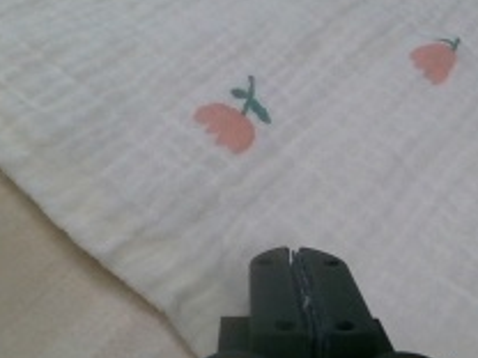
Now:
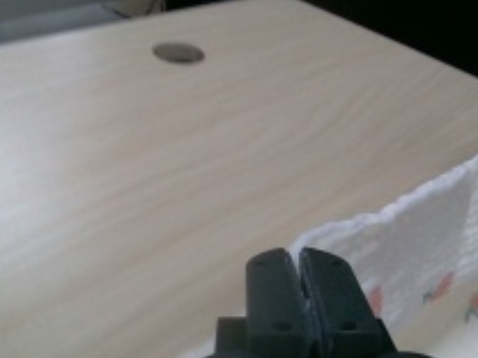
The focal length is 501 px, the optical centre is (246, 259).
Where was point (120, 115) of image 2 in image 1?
out of view
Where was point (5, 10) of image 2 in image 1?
out of view
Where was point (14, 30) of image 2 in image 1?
out of view
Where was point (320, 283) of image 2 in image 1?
on the gripper
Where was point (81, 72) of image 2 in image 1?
out of view
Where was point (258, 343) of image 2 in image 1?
on the gripper
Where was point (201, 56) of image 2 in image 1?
out of view
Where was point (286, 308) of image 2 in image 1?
on the gripper
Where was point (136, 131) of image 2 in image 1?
out of view
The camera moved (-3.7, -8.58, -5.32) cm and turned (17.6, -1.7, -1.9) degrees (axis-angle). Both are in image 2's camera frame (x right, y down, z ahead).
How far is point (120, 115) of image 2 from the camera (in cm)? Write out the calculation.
Match in image 1: out of view, so can't triangulate
Depth by eye ≈ 37.4 cm
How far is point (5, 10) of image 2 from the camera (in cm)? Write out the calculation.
Match in image 1: out of view, so can't triangulate
Depth by eye ≈ 144.9 cm
